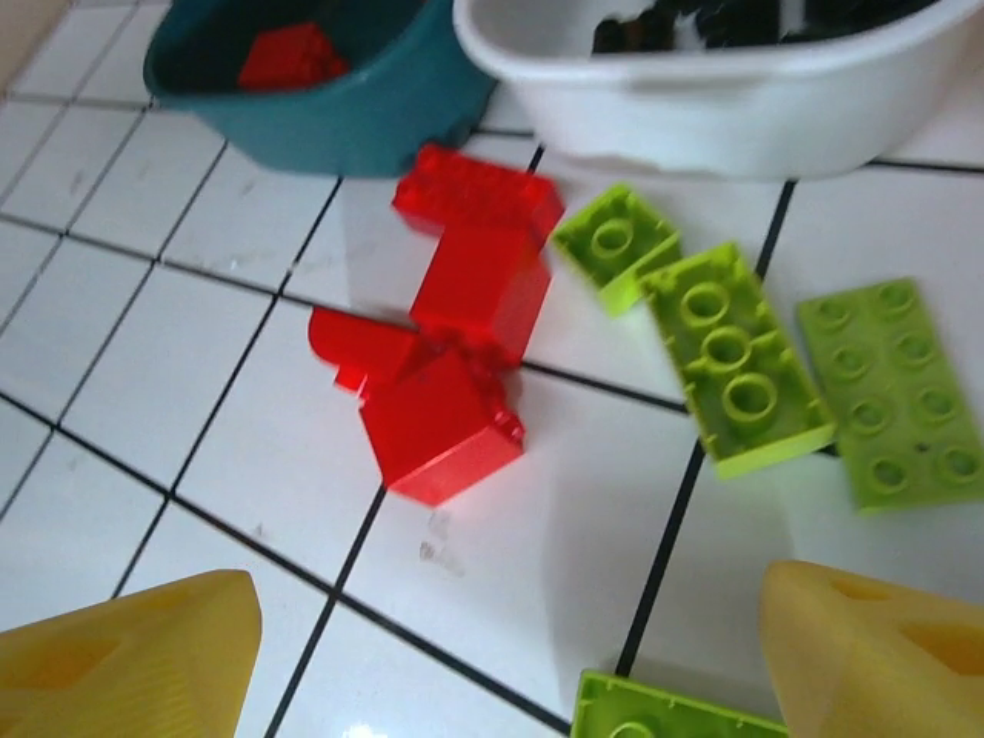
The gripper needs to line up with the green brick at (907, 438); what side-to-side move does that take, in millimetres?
Maybe 106 millimetres right.
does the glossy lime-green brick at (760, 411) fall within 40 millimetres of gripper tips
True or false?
false
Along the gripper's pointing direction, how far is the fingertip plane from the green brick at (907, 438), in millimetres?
Around 66 millimetres forward.
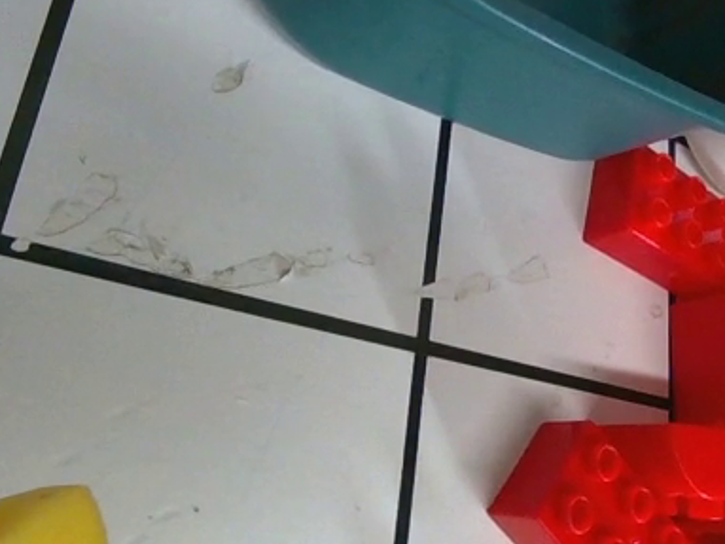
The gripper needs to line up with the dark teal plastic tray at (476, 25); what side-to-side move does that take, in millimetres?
Maybe 3 millimetres right.
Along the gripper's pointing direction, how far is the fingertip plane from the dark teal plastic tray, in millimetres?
Around 83 millimetres forward.
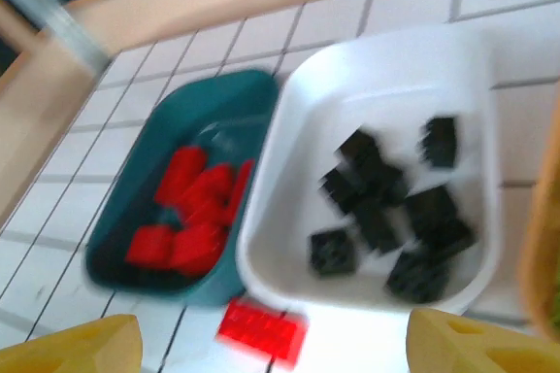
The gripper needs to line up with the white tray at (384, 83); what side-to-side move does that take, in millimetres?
Maybe 113 millimetres right.
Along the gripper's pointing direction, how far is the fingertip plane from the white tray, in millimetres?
Around 303 millimetres forward.
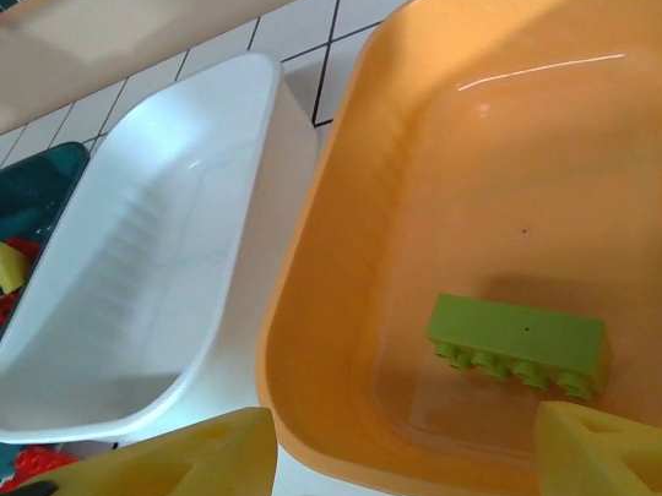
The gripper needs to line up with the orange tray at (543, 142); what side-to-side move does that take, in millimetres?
Maybe 76 millimetres right.
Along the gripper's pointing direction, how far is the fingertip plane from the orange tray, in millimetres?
Around 183 millimetres forward.
